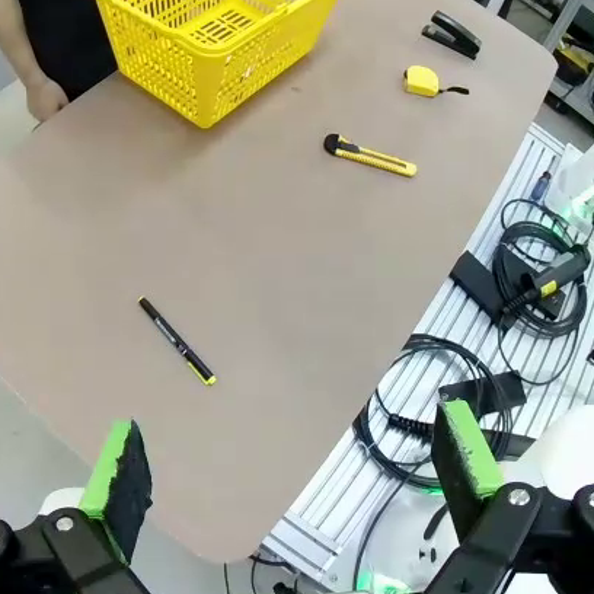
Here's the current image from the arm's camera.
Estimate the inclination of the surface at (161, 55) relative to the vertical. 8°
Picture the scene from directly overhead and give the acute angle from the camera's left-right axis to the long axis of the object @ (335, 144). 16°
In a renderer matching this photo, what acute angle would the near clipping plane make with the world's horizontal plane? 26°
